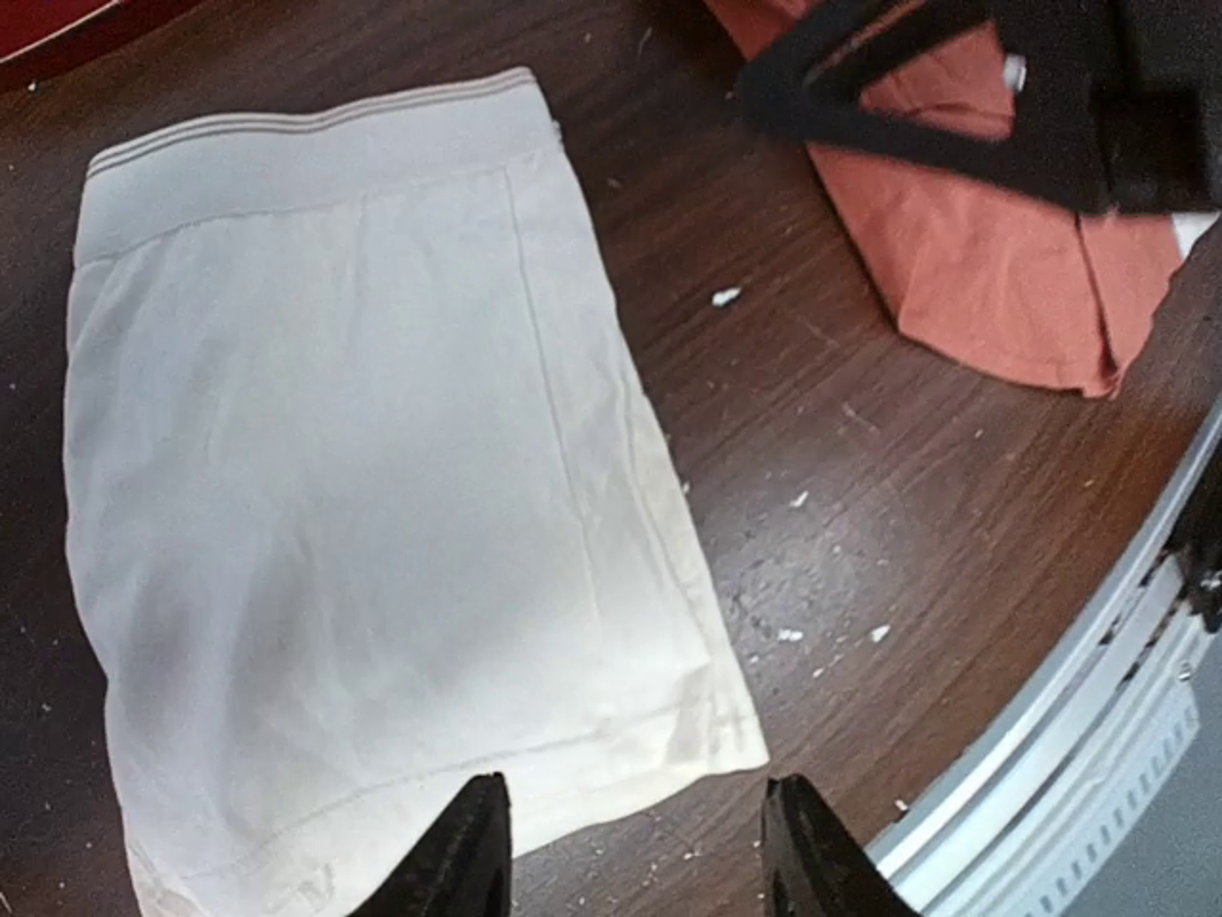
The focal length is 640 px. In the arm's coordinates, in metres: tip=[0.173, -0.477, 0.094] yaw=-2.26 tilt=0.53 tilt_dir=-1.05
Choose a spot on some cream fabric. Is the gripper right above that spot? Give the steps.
Cream fabric: at (388, 562)
Going straight down, the gripper lands at: (578, 679)
Offset right in the picture ~ -0.052 m
Offset up in the picture ~ 0.033 m
Picture right, in the arm's axes = (cos(yaw), sin(yaw)) = (cos(-2.26), sin(-2.26)) = (-0.636, -0.772)
Picture up, in the arm's axes = (-sin(yaw), cos(yaw)) = (0.772, -0.636)
Move = offset right * picture right + offset up * picture up = -0.052 * (-0.636, -0.772) + 0.033 * (0.772, -0.636) = (0.059, 0.019) m
New position = tip + move = (0.173, -0.477) + (0.059, 0.019) = (0.232, -0.458) m
Distance to move = sqrt(0.059**2 + 0.019**2) = 0.062 m
Lined up (within 0.02 m)? 0.062 >= 0.02, so no
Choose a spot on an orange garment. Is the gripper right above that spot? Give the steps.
Orange garment: at (1037, 295)
Going straight down, the gripper lands at: (578, 679)
Offset right in the picture ~ 0.174 m
Offset up in the picture ~ 0.128 m
Picture right, in the arm's axes = (cos(yaw), sin(yaw)) = (cos(-2.26), sin(-2.26)) = (-0.636, -0.772)
Picture up, in the arm's axes = (-sin(yaw), cos(yaw)) = (0.772, -0.636)
Move = offset right * picture right + offset up * picture up = 0.174 * (-0.636, -0.772) + 0.128 * (0.772, -0.636) = (-0.012, -0.216) m
New position = tip + move = (0.173, -0.477) + (-0.012, -0.216) = (0.161, -0.693) m
Distance to move = sqrt((-0.012)**2 + (-0.216)**2) = 0.216 m
Lined up (within 0.02 m)? 0.216 >= 0.02, so no
